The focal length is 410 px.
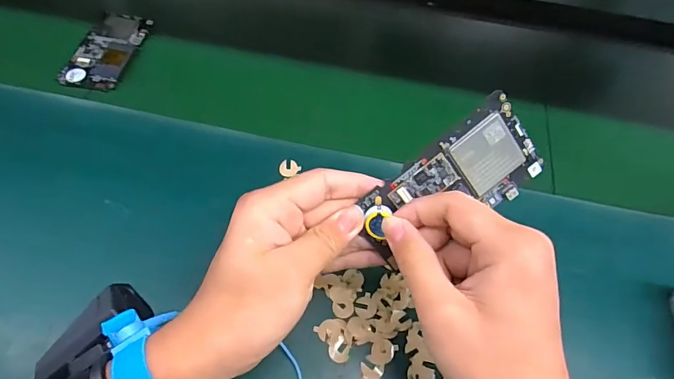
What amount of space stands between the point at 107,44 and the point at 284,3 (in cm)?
53.1

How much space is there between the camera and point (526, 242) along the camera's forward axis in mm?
204

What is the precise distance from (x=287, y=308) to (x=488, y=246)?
0.365 ft

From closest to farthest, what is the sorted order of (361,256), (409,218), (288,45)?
1. (409,218)
2. (361,256)
3. (288,45)

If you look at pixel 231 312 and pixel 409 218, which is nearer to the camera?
pixel 231 312

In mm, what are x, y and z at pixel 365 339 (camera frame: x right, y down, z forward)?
(22, 116, 320)

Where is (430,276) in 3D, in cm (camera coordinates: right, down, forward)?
(5.0, 4.7, 22.2)

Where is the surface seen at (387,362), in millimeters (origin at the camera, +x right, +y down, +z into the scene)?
(38, 131, 313)

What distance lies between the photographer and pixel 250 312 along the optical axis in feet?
0.710

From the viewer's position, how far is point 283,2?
0.932 m

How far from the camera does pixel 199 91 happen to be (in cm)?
59.2

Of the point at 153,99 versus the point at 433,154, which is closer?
the point at 433,154

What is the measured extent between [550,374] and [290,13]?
916 mm

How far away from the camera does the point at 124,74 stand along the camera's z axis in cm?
46.7

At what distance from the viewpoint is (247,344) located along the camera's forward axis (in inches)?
8.68

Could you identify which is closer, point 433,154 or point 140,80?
point 433,154

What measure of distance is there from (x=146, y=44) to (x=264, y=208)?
378mm

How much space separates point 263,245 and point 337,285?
12.6cm

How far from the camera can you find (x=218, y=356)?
21.6 centimetres

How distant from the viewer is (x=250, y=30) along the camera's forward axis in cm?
93.1

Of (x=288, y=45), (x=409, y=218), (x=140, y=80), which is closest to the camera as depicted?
(x=409, y=218)

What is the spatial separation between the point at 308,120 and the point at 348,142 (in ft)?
0.265

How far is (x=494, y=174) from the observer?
0.274 metres
